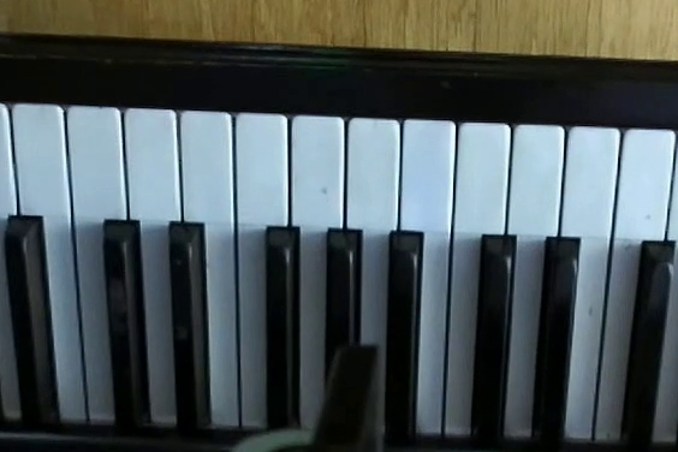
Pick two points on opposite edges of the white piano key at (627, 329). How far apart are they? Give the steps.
Real size ≈ 14.4 cm
Endpoints: (615, 441), (650, 130)
Size in pixels = sqrt((650 - 615)^2 + (441 - 130)^2) = 313 px
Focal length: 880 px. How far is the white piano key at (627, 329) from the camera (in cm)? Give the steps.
Depth = focal length * real size / size in pixels = 880 * 14.4 / 313 = 40.5 cm
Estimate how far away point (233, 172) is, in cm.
38.1
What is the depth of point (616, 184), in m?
0.382
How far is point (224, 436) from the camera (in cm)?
40.8
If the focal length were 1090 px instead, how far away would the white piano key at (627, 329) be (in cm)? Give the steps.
Depth = focal length * real size / size in pixels = 1090 * 14.4 / 313 = 50.1 cm
